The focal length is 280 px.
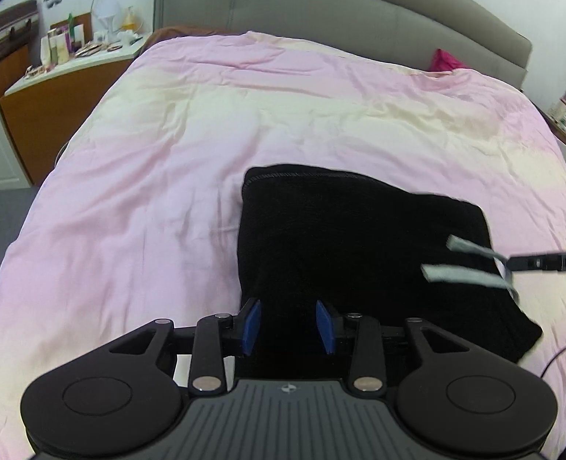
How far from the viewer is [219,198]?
30.1 cm

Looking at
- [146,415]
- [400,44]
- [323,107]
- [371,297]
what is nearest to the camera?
[146,415]

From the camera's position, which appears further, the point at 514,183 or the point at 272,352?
the point at 514,183

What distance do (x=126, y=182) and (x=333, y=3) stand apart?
1013mm

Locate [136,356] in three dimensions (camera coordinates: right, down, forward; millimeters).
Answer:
(-43, 36, 65)

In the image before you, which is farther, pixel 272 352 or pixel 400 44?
pixel 400 44

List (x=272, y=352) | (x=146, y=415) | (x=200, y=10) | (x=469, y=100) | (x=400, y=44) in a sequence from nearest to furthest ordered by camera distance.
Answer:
1. (x=146, y=415)
2. (x=272, y=352)
3. (x=469, y=100)
4. (x=200, y=10)
5. (x=400, y=44)

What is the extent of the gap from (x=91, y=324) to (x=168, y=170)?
20.2 centimetres

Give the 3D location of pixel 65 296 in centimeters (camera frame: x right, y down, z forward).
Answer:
(-19.9, 5.9, 18.7)

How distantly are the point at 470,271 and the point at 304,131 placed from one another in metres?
0.326

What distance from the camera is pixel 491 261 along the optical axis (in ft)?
0.798

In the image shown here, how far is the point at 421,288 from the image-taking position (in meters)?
0.211

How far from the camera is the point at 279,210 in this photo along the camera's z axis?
0.759 feet

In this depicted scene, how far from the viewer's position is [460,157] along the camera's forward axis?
1.580 feet

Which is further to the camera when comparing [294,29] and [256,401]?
[294,29]

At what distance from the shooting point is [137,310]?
207 mm

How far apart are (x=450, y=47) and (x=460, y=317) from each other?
125.9 centimetres

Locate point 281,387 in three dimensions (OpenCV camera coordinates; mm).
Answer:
(0, 38, 59)

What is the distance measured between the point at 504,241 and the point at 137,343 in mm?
518

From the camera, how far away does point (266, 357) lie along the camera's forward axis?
0.534ft

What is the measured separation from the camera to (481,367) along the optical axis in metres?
0.054

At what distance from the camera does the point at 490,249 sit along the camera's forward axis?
24.4 centimetres

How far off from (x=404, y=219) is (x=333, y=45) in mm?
920
